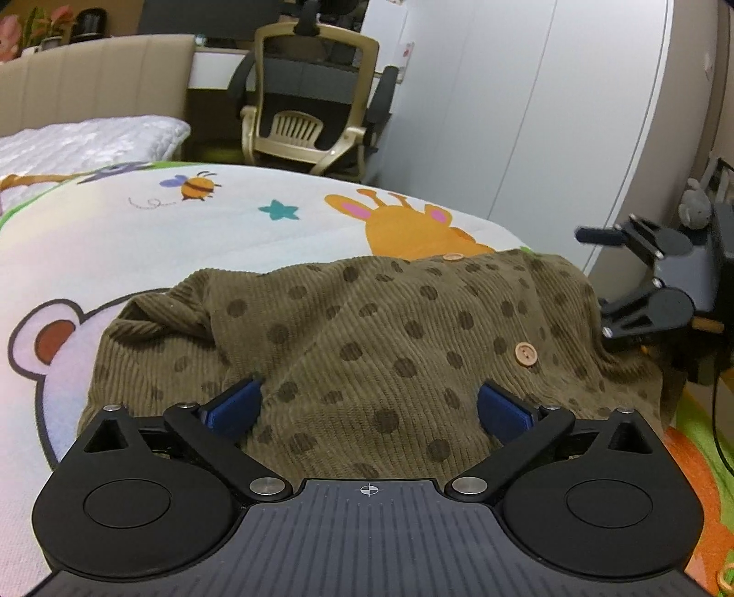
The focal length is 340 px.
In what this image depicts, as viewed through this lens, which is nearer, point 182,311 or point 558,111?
point 182,311

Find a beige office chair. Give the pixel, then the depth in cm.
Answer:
(312, 101), 115.0 cm

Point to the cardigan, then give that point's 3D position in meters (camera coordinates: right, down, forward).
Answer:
(367, 348), at (-0.001, 0.018, 0.137)

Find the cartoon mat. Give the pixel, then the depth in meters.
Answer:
(229, 229), 0.291 meters

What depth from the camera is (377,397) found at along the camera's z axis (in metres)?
0.12

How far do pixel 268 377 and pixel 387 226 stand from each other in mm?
282

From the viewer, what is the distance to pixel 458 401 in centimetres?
13.5

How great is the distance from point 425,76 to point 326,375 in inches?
58.58

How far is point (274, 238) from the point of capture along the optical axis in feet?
0.98

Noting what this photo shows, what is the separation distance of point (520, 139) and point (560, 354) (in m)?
0.92

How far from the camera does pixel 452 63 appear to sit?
3.481 ft

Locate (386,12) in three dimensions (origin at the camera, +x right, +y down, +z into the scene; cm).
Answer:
(8.3, -139.2, 120.3)

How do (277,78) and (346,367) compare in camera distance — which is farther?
(277,78)

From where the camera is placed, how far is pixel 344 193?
0.43 meters

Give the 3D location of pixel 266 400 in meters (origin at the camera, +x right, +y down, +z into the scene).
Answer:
(-0.041, 0.039, 0.128)

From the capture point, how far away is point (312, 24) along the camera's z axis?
804mm

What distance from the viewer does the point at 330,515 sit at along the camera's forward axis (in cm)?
5.1

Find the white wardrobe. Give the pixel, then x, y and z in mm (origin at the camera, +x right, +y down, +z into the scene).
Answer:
(527,115), at (468, -554, 825)

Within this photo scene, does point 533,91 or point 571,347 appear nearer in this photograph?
point 571,347

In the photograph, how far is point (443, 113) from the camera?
3.789 feet

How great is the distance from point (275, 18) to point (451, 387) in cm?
182.6
